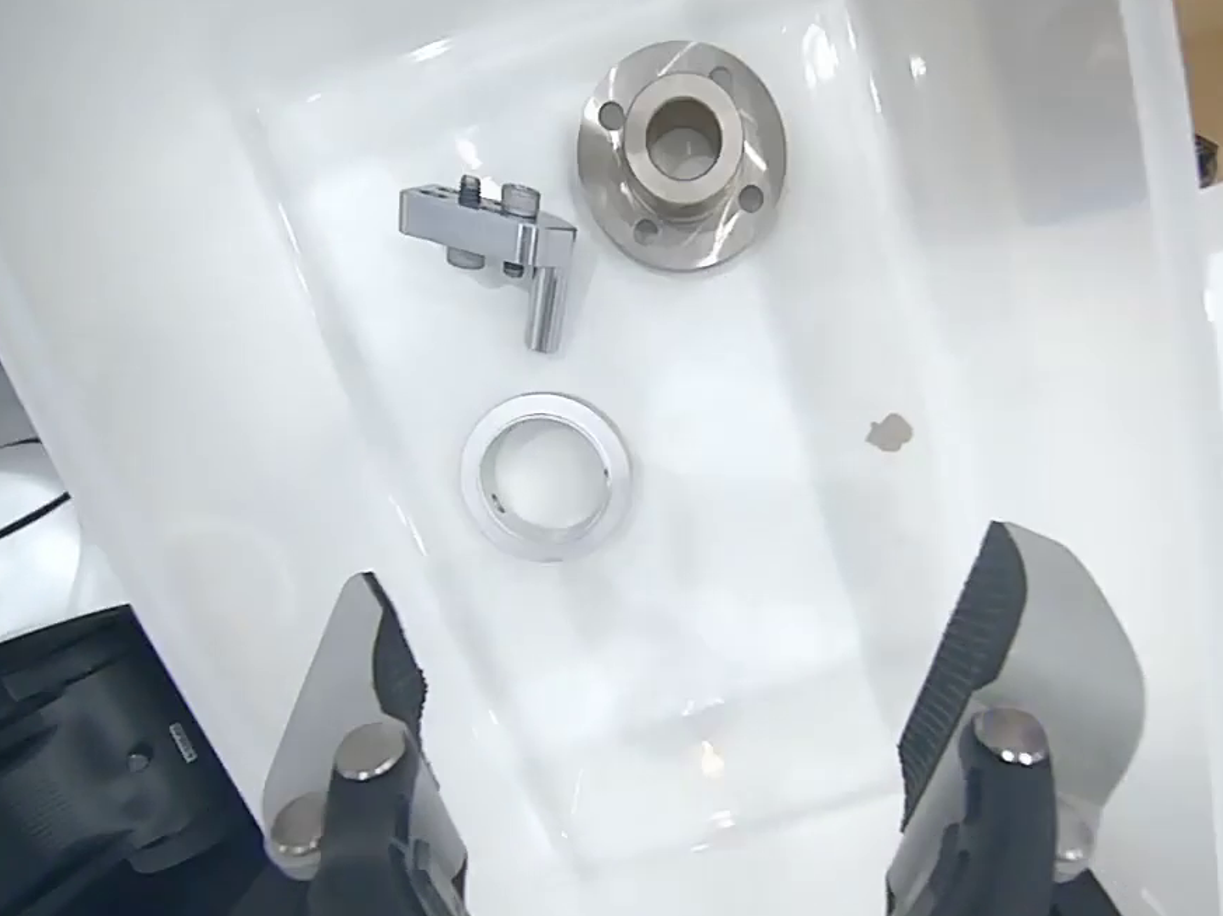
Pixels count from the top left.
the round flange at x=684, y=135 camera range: 177 mm
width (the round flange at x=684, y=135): 58 mm
